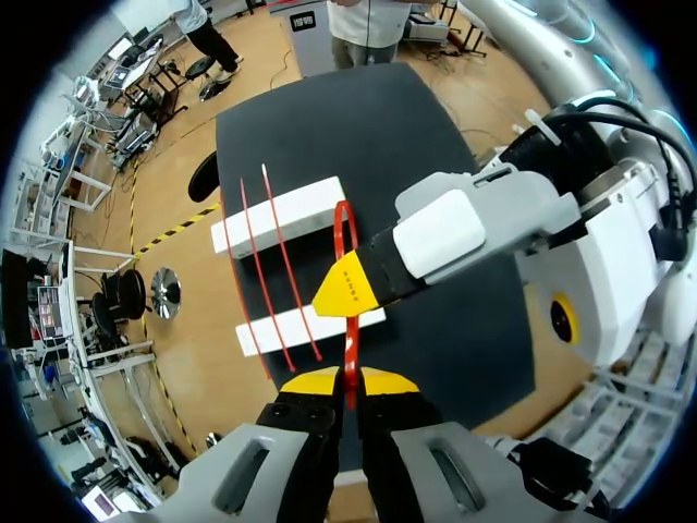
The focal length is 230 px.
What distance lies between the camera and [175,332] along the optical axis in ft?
4.16

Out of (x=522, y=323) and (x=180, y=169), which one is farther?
(x=180, y=169)

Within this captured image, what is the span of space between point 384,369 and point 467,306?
0.810ft

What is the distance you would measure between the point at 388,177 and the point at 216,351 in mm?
1446

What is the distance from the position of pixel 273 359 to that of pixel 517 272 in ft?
2.16

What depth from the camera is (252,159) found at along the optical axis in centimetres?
53.3

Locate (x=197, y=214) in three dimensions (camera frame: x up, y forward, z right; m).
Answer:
(0.386, 1.315, -1.090)

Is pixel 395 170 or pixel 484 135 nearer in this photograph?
pixel 395 170

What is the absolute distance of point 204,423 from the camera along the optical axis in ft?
4.00

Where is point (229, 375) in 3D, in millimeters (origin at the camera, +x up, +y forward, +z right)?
(-699, 1246, -819)

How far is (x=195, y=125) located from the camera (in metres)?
1.38

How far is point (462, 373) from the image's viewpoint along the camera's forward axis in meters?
0.49

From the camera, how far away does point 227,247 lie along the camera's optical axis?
0.40m

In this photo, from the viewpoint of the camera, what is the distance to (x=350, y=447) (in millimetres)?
477

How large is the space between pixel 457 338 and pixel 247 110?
0.89 metres

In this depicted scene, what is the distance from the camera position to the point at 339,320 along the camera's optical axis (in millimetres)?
391

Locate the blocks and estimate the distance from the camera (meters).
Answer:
[280,216], 0.407 meters

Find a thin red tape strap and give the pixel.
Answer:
(340,233)

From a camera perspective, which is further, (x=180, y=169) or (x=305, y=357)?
(x=180, y=169)
